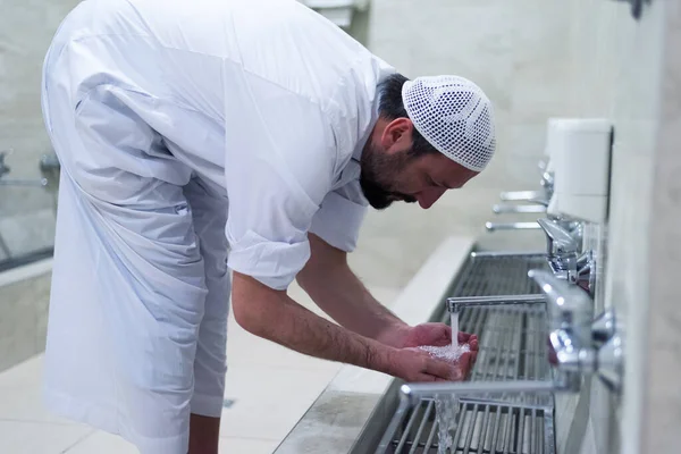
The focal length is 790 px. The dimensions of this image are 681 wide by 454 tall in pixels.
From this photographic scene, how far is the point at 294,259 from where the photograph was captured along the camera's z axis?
1320mm

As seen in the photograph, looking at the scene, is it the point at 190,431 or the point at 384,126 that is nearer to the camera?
the point at 384,126

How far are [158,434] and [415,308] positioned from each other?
101 centimetres

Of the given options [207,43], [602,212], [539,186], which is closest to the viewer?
[602,212]

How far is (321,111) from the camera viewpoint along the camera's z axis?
1312 mm

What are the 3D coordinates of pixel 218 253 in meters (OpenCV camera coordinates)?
(-0.28, 0.06, 1.80)

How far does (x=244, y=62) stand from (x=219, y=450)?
1225mm

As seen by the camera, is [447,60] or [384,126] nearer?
[384,126]

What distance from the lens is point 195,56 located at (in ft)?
4.67

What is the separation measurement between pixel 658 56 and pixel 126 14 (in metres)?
1.13

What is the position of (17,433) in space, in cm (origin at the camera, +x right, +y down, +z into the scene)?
(-93, 59, 229)

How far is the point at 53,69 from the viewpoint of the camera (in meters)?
1.54

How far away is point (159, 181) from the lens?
1.54 m

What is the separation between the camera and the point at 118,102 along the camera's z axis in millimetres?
1489

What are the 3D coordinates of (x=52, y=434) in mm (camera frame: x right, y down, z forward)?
(-833, 600, 2301)

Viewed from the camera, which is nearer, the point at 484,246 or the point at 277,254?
the point at 277,254

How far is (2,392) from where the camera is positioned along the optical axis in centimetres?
259

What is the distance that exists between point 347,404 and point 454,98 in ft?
2.09

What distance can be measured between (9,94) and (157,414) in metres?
2.30

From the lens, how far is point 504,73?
371 centimetres

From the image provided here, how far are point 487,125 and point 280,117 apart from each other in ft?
1.22

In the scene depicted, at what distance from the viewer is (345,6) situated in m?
3.77

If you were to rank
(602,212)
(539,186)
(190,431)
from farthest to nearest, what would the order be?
(539,186)
(190,431)
(602,212)
